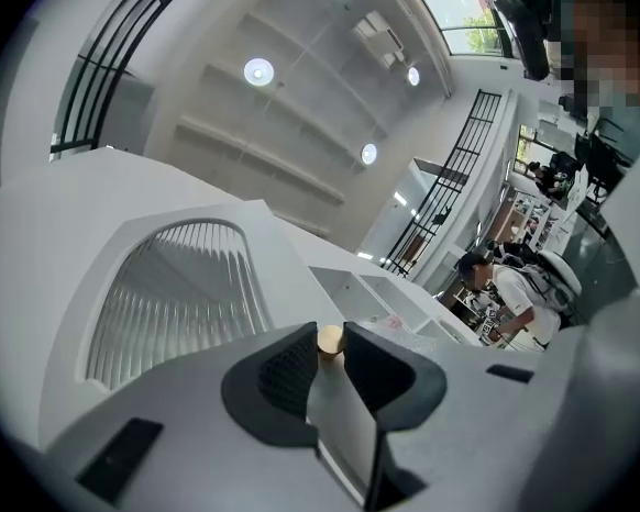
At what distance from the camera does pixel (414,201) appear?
18.0ft
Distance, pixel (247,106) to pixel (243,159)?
4.1ft
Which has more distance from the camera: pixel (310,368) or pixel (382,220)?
Pixel (382,220)
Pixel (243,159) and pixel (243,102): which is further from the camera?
Pixel (243,159)
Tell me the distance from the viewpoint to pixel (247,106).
8.7ft
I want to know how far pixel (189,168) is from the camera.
9.9ft
